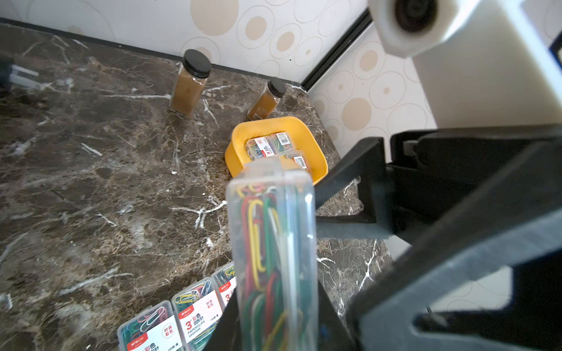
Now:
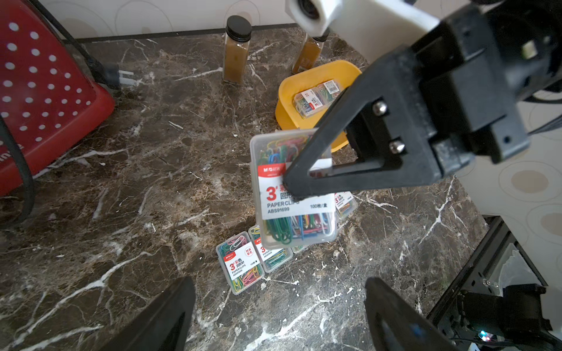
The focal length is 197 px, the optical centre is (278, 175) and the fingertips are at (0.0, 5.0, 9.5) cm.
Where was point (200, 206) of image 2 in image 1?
[104, 263]
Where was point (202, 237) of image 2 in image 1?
[98, 312]
